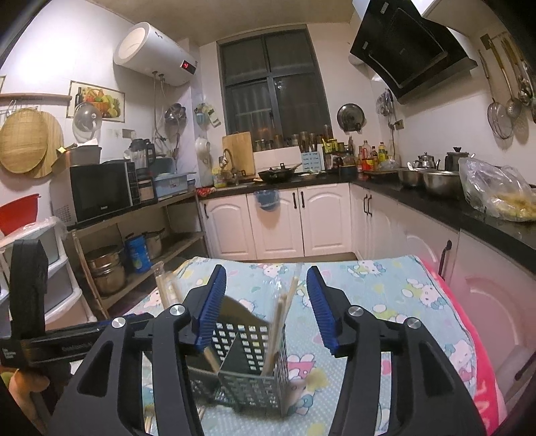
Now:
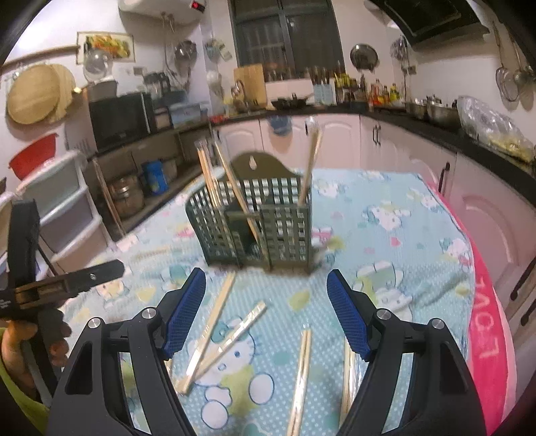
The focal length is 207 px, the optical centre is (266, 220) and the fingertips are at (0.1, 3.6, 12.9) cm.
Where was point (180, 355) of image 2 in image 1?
out of view
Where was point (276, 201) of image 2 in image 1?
[246, 349]
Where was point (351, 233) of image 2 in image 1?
[336, 362]
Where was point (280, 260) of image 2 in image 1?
[250, 405]
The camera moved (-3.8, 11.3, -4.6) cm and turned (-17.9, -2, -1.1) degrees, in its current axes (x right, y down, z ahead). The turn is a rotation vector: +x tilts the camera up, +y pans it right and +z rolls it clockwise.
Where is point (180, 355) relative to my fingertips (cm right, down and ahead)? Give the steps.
Match in image 1: out of view, so can't triangulate
Depth ≈ 19.3 cm
Right of the camera ≈ -10.3 cm
Down from the camera ≈ 16.2 cm
Offset = (right, down, depth) - fingertips = (-10.3, 16.2, 19.3) - (0.1, 3.6, 12.9) = (-10.4, 12.6, 6.4) cm
Would the fingertips close on that exact spot? no
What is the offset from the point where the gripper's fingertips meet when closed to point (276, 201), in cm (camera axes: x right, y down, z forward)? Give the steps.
Match in image 1: (246, 349)
Lens distortion: too large to triangulate
Depth ≈ 32.2 cm
Right of the camera ≈ 1.7 cm
Down from the camera ≈ -3.0 cm
Offset = (right, down, depth) - fingertips = (1.7, -3.0, 32.2) - (0.1, 3.6, 12.9) = (1.6, -6.6, 19.3) cm
Would the fingertips close on that exact spot? no
